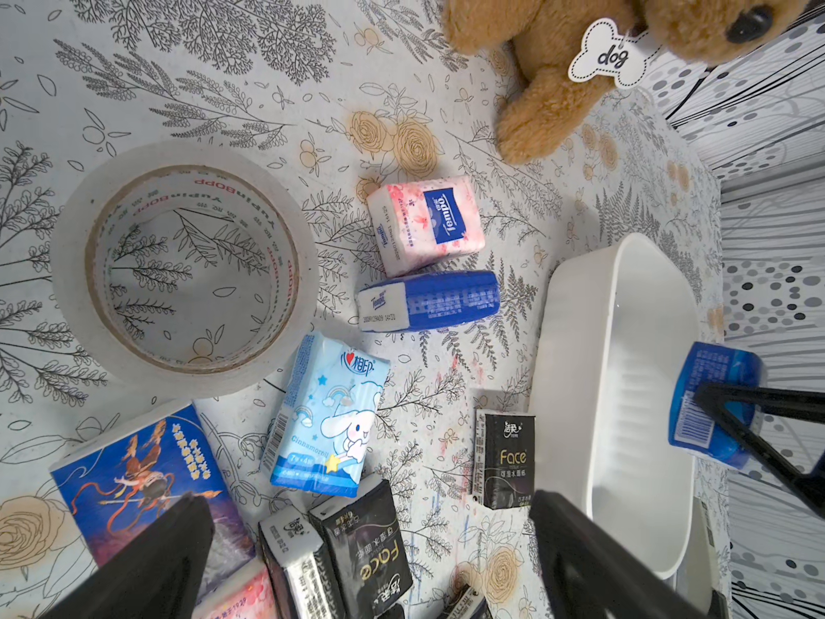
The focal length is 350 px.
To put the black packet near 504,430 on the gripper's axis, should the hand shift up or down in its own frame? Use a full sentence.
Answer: For pointing at the black packet near 504,430, the required vertical shift in the tool frame is down.
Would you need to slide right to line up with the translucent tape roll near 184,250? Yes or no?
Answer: no
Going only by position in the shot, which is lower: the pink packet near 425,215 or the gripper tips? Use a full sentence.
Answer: The gripper tips are lower in the shot.
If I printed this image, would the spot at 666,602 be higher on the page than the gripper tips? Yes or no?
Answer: No.
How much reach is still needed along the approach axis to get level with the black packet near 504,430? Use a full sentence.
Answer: Measured along the approach axis, the fingertips are short of the black packet near 504,430 by 5.0 inches.
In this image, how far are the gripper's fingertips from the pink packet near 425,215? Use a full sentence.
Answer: Right now, the pink packet near 425,215 is 6.7 inches from the gripper tips.
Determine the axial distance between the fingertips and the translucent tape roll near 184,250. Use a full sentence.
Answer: The approach depth from the fingertips to the translucent tape roll near 184,250 is about 4.4 inches.
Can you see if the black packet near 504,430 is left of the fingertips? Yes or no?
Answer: no
